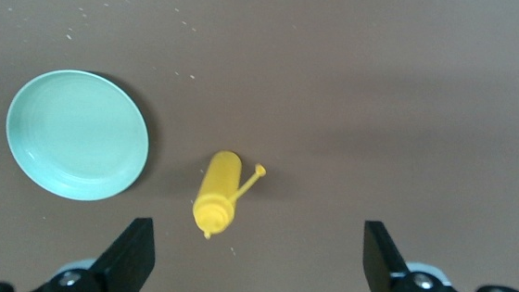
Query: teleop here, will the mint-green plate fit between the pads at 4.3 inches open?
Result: No
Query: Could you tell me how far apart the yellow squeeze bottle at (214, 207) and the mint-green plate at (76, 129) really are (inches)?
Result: Roughly 10.7 inches
